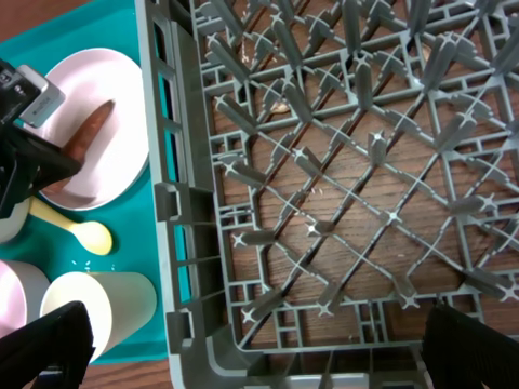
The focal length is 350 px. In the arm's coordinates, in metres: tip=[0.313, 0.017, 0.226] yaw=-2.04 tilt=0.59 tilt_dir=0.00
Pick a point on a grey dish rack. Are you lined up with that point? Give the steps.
Grey dish rack: pixel (346, 162)
Where the gripper would land: (332, 255)
Error right in the image ~ 0.014 m
Error up in the image ~ 0.082 m
Image right, in the arm's axes = (cos(yaw), sin(yaw)) = (cos(-2.04), sin(-2.04)) = (-0.452, -0.892)
Image up, in the arm's axes = (-sin(yaw), cos(yaw)) = (0.892, -0.452)
Move = error right * image right + error up * image up = 0.014 * (-0.452, -0.892) + 0.082 * (0.892, -0.452) = (0.067, -0.050) m
New position = tip + move = (0.313, 0.017) + (0.067, -0.050) = (0.380, -0.033) m
Distance to move = sqrt(0.067**2 + (-0.050)**2) = 0.084 m
Lined up (within 0.02 m)? 0.084 >= 0.02, so no
